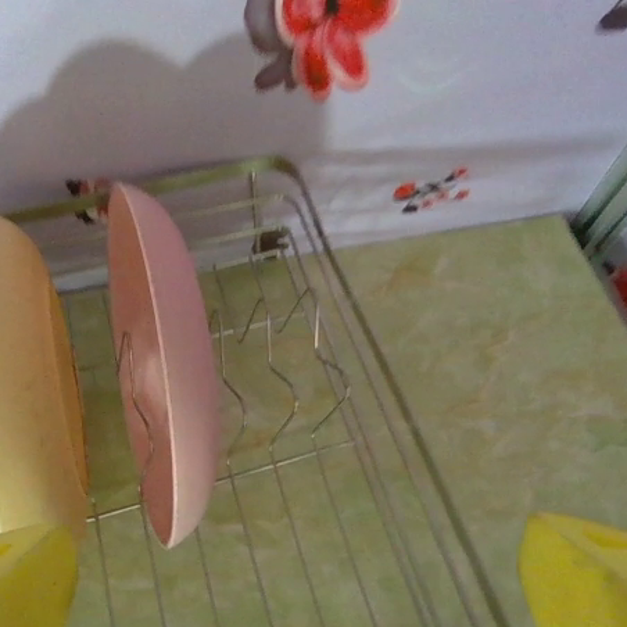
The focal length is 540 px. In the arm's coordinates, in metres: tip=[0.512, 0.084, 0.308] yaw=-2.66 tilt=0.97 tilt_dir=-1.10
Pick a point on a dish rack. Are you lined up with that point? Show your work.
Dish rack: at (330, 554)
Where the gripper would land if lowered vertically: (296, 624)
Gap right in the picture ≈ 0.024 m
Gap up in the picture ≈ 0.041 m
Picture right, in the arm's axes = (cos(yaw), sin(yaw)) = (cos(-2.66), sin(-2.66)) = (-0.886, -0.463)
Picture up, in the arm's axes = (-sin(yaw), cos(yaw)) = (0.463, -0.886)
Move = gap right * picture right + gap up * picture up = 0.024 * (-0.886, -0.463) + 0.041 * (0.463, -0.886) = (-0.002, -0.047) m
Target = tip + move = (0.512, 0.084) + (-0.002, -0.047) = (0.510, 0.037) m
Length of the move = sqrt((-0.002)^2 + (-0.047)^2) = 0.047 m
Lined up (within 0.02 m)? 0.047 >= 0.02, so no
